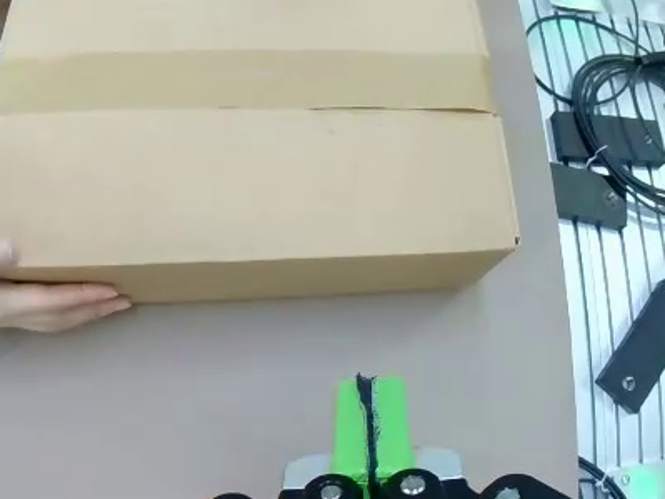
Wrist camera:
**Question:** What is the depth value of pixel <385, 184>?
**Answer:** approximately 37.3 cm

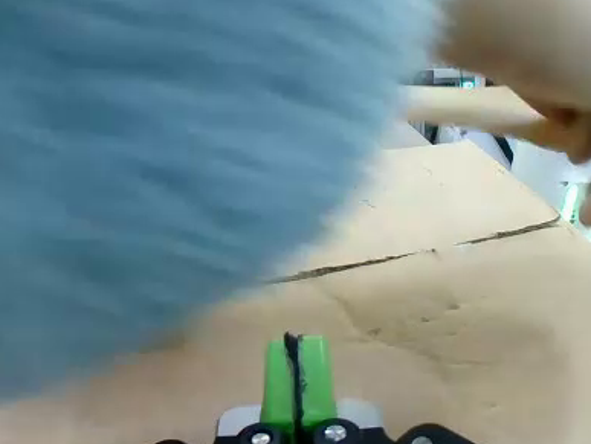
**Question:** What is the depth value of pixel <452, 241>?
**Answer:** approximately 24.0 cm

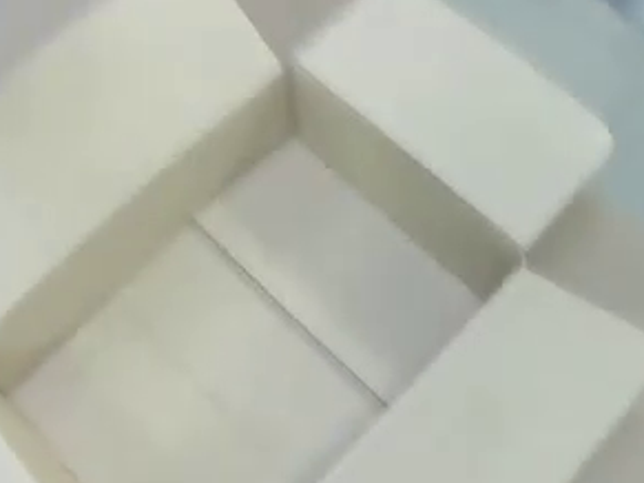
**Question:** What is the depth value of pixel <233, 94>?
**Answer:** approximately 62.4 cm

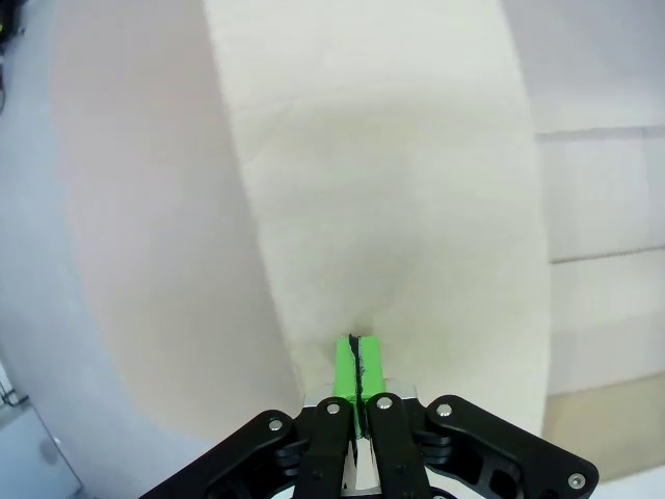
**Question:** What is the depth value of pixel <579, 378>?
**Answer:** approximately 26.4 cm

